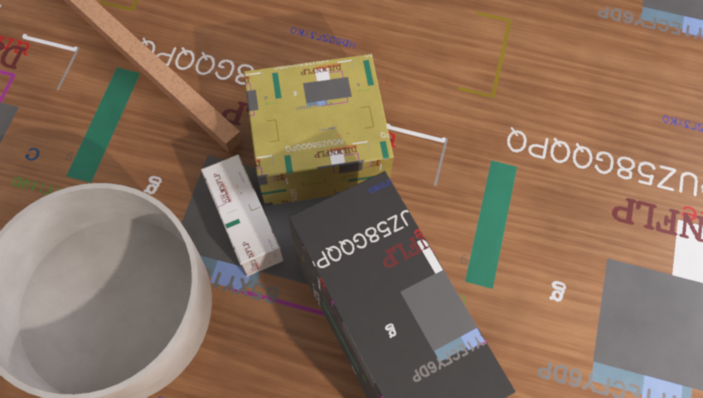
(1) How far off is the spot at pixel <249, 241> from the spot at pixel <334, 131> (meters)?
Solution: 0.10 m
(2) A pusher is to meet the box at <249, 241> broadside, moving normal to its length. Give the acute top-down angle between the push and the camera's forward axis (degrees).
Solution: 65°
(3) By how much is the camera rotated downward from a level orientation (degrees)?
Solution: 68°
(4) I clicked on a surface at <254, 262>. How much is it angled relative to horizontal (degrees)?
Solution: 89°
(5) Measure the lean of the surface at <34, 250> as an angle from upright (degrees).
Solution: 2°
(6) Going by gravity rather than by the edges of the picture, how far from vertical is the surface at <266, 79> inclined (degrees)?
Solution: 90°
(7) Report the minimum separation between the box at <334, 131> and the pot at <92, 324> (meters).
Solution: 0.06 m
